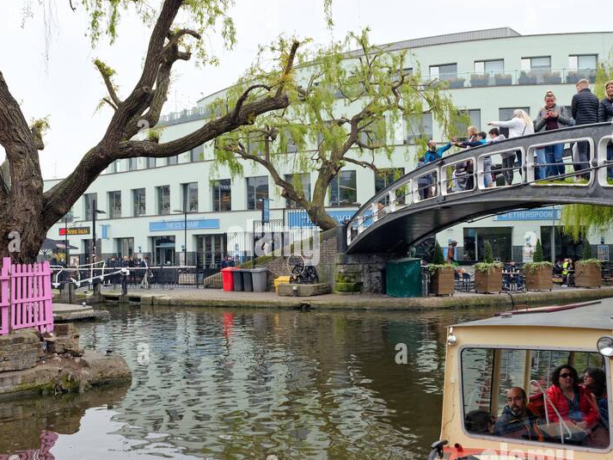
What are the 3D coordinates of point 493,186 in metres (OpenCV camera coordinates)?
(4.26, -0.98, 16.82)

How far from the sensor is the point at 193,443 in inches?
343

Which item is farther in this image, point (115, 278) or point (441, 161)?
point (115, 278)

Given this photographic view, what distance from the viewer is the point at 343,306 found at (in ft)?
83.1

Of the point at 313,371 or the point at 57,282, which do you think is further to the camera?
the point at 57,282

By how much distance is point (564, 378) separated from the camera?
234 inches

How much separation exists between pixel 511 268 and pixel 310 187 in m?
19.3

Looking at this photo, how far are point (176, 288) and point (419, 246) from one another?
12.3 m

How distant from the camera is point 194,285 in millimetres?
36257

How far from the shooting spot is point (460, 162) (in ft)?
59.5

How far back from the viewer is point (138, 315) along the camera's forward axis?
25267mm

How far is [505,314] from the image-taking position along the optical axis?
268 inches

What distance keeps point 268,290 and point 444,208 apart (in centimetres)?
1306

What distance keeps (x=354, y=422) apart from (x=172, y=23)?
825 cm

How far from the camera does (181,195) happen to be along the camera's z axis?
5140cm

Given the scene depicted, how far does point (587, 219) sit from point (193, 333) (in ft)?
57.5

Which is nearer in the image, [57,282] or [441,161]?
[441,161]

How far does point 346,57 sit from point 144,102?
64.3 feet

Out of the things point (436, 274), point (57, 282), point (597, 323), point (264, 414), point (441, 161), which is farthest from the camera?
point (57, 282)

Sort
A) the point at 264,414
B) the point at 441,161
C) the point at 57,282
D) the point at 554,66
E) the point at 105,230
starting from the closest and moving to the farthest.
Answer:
the point at 264,414
the point at 441,161
the point at 57,282
the point at 554,66
the point at 105,230

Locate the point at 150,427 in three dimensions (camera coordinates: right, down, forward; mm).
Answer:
(-2122, 2679, 9499)

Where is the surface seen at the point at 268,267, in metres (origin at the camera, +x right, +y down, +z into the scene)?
(-1.78, 1.79, 33.57)

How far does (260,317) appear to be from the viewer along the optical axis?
2357cm
